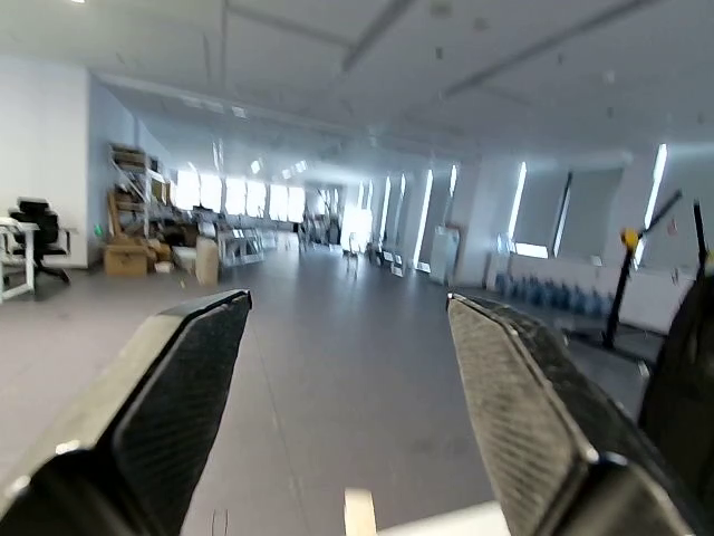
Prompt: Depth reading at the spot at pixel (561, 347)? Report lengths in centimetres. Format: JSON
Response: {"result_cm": 6.2}

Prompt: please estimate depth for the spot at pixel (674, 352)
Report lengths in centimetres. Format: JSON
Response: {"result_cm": 55.9}

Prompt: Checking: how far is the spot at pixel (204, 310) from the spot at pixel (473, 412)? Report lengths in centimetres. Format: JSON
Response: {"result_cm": 6.5}

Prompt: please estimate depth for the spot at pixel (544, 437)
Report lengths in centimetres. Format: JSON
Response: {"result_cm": 5.3}

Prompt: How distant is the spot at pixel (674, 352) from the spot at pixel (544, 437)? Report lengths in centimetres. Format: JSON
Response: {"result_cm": 71.3}

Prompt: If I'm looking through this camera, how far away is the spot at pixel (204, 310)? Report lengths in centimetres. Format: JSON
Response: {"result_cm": 7.6}

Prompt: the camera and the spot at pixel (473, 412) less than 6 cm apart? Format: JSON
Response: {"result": false}

